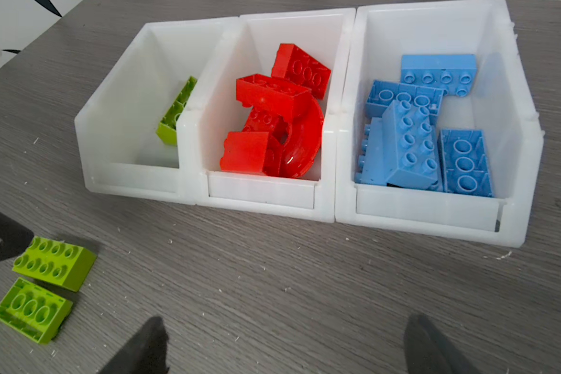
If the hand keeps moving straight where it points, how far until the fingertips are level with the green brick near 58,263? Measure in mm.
Around 148 millimeters forward.
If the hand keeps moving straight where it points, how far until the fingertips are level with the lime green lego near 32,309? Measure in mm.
Around 127 millimeters forward.
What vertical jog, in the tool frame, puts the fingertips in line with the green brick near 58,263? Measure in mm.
It's 123 millimeters down.
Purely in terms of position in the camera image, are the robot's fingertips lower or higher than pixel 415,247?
The robot's fingertips are lower in the camera image.
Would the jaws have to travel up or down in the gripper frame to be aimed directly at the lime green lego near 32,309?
Shift down.
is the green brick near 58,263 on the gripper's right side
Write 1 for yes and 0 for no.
0
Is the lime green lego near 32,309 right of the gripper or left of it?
For the lime green lego near 32,309, it's left.
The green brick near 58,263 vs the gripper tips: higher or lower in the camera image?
The green brick near 58,263 is higher in the camera image.
